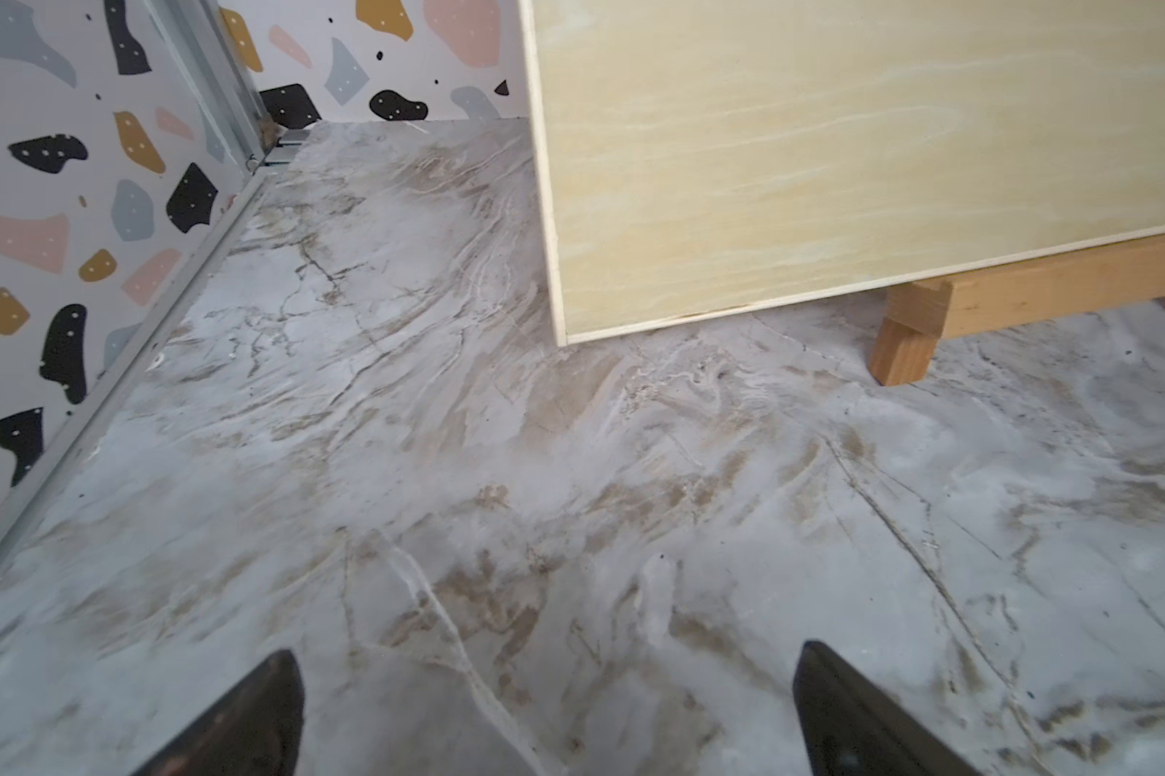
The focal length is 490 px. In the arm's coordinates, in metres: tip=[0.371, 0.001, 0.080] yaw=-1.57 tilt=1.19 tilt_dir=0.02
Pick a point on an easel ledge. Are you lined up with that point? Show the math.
Easel ledge: at (1072, 286)
Where the gripper would land if lowered vertically: (565, 728)
Offset right in the picture ≈ 0.186 m
Offset up in the picture ≈ 0.118 m
Picture right, in the arm's axes = (cos(yaw), sin(yaw)) = (cos(-1.57), sin(-1.57)) = (0.001, -1.000)
Picture up, in the arm's axes = (-sin(yaw), cos(yaw)) = (1.000, 0.001)
Move = offset right × picture right + offset up × picture up = 0.186 × (0.001, -1.000) + 0.118 × (1.000, 0.001) = (0.118, -0.186) m
New position = tip + move = (0.371, 0.001) + (0.118, -0.186) = (0.489, -0.185) m
Distance to move = √(0.118² + (-0.186)²) = 0.220 m
Lined up (within 0.02 m)? 0.220 ≥ 0.02, so no
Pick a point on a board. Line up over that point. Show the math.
Board: at (883, 127)
Where the gripper would land if lowered vertically: (565, 728)
Offset right in the picture ≈ 0.107 m
Offset up in the picture ≈ 0.137 m
Picture right, in the arm's axes = (cos(yaw), sin(yaw)) = (cos(-1.57), sin(-1.57)) = (0.001, -1.000)
Picture up, in the arm's axes = (-sin(yaw), cos(yaw)) = (1.000, 0.001)
Move = offset right × picture right + offset up × picture up = 0.107 × (0.001, -1.000) + 0.137 × (1.000, 0.001) = (0.137, -0.107) m
New position = tip + move = (0.371, 0.001) + (0.137, -0.107) = (0.508, -0.106) m
Distance to move = √(0.137² + (-0.107)²) = 0.174 m
Lined up to begin with (within 0.02 m)? 0.174 ≥ 0.02, so no
